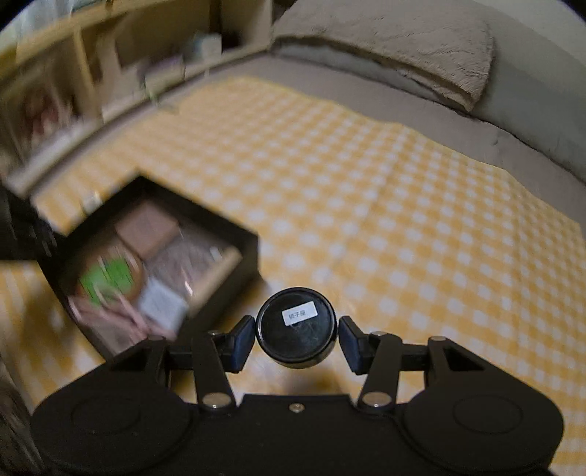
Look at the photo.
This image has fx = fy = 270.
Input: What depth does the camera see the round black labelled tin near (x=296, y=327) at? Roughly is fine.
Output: 140 millimeters.
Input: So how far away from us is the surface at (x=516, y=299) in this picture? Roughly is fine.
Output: 285 millimeters.
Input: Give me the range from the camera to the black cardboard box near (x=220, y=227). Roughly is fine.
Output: 275 millimeters.
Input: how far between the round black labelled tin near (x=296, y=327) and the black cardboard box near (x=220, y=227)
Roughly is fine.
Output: 171 millimeters.
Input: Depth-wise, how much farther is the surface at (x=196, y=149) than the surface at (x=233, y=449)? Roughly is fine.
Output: 389 millimeters.
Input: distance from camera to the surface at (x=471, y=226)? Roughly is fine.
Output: 358 millimeters.
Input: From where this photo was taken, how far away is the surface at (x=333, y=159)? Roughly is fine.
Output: 438 millimeters.
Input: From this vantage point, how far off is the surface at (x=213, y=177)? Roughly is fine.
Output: 391 millimeters.
